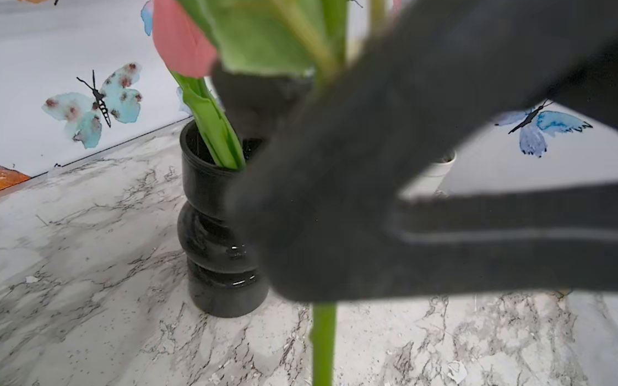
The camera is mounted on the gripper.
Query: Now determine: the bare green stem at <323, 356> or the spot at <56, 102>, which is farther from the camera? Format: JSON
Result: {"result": "spot at <56, 102>"}
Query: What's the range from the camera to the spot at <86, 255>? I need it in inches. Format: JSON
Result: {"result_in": 16.5}
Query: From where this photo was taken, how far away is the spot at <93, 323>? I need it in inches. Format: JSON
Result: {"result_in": 14.3}
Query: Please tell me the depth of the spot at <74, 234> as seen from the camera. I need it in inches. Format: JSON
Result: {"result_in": 17.3}
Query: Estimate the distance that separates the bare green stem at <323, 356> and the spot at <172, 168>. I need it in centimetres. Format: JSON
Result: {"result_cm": 53.1}
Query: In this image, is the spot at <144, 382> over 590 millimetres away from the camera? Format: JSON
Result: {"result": false}
